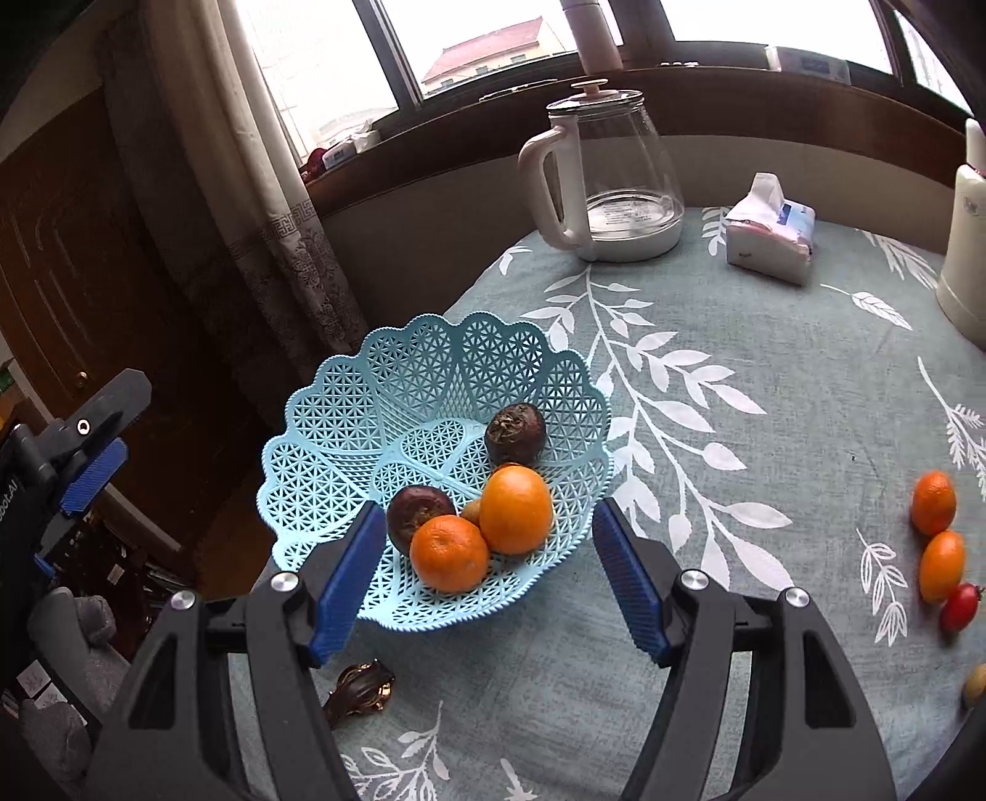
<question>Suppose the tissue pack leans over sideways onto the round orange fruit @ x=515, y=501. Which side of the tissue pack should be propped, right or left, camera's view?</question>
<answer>Left</answer>
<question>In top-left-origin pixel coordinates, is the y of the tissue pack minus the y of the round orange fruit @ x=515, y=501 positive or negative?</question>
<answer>Negative</answer>
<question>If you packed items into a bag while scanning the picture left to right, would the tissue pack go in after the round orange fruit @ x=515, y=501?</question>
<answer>Yes</answer>
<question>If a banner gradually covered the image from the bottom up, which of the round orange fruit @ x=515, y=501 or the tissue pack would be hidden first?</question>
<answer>The round orange fruit</answer>
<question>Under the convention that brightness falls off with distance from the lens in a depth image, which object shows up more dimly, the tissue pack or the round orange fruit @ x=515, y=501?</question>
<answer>The tissue pack</answer>
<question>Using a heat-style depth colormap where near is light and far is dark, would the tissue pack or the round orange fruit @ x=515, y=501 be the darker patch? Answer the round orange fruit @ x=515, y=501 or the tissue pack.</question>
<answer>The tissue pack</answer>
